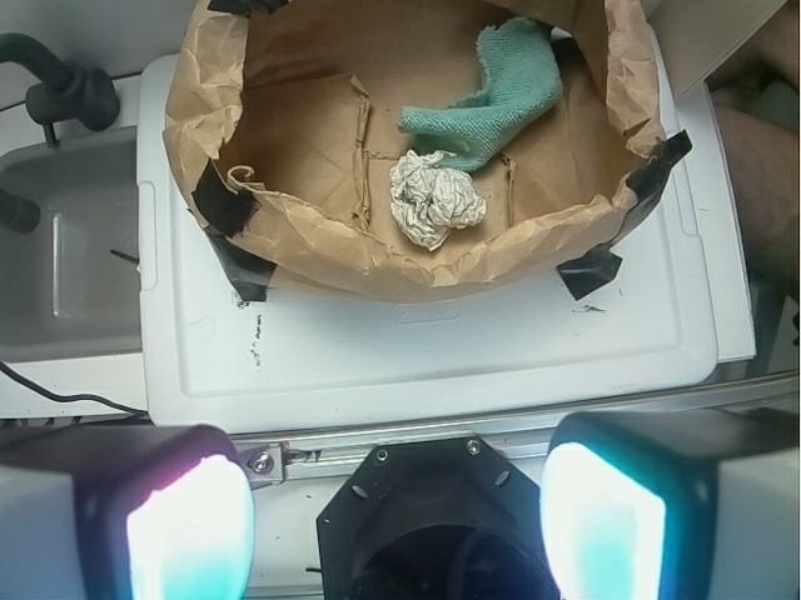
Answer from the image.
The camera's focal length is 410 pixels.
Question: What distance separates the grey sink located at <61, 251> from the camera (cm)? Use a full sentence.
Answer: The distance between the lens and the grey sink located at <61, 251> is 36.6 centimetres.

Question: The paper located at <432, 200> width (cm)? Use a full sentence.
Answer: A gripper closing on the paper located at <432, 200> needs an opening of about 5.7 centimetres.

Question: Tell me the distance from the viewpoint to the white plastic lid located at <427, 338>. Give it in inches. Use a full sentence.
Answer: The white plastic lid located at <427, 338> has a depth from the camera of 11.4 inches.

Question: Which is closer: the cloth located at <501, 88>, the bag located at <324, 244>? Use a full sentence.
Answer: Of the cloth located at <501, 88> and the bag located at <324, 244>, nearest the camera position is the bag.

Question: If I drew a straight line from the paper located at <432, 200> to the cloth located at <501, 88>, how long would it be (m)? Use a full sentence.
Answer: Taking depth into account, the paper located at <432, 200> and the cloth located at <501, 88> are 0.096 metres apart.

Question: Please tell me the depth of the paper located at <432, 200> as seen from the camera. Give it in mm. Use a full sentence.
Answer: The distance from the camera to the paper located at <432, 200> is 271 millimetres.

